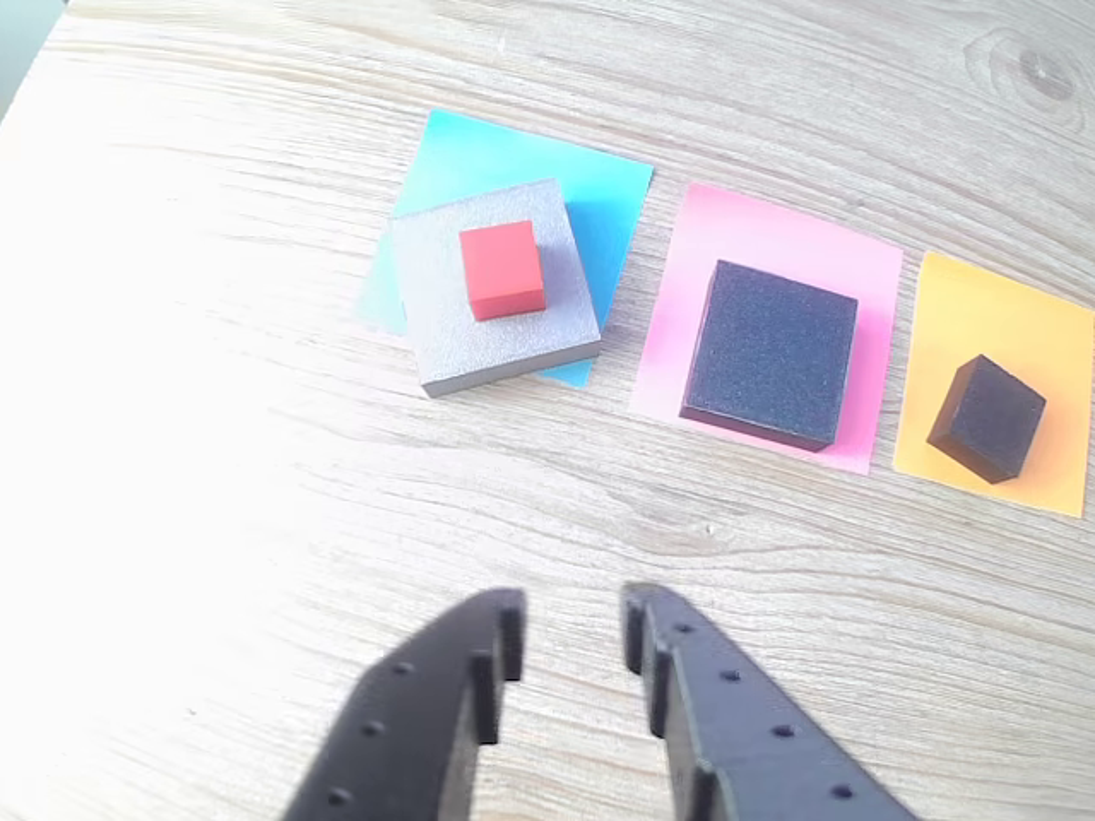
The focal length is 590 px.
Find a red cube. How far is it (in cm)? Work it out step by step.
Position in the image: (503, 267)
Edges: (466, 276), (540, 264)
Size in pixels = √((540 - 466)² + (276 - 264)²) = 75 px
Physical size ≈ 3.9 cm
Distance = focal length × physical size / size in pixels = 590 × 3.9 / 75 = 30.7 cm
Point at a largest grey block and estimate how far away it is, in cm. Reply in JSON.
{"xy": [495, 336], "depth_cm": 31.8}
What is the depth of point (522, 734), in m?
0.296
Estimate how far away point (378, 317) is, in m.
0.347
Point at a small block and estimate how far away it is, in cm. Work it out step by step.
Position in the image: (986, 418)
Edges: (968, 468), (1009, 374)
Size in pixels = √((1009 - 968)² + (468 - 374)²) = 103 px
Physical size ≈ 5.7 cm
Distance = focal length × physical size / size in pixels = 590 × 5.7 / 103 = 32.7 cm
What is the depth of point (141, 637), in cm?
30.1
